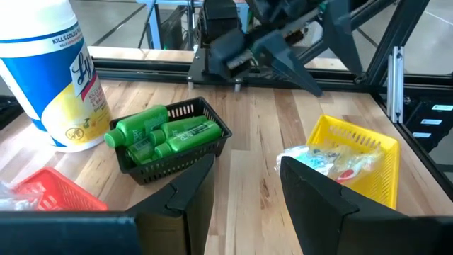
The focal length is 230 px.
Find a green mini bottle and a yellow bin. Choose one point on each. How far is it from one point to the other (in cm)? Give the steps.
Green mini bottle: pixel (172, 127), depth ≈ 34.1 cm
Yellow bin: pixel (335, 132), depth ≈ 36.6 cm
Gap in the image plane ≈ 25.5 cm
Depth gap = 36.6 - 34.1 = 2.5 cm
Straight-line distance = √(gap in the image plane² + depth gap²) = √(25.5² + 2.5²) = 25.6 cm
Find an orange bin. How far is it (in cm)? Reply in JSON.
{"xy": [65, 197], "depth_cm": 28.7}
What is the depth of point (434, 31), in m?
2.955
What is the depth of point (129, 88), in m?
0.518
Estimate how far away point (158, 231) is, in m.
0.042
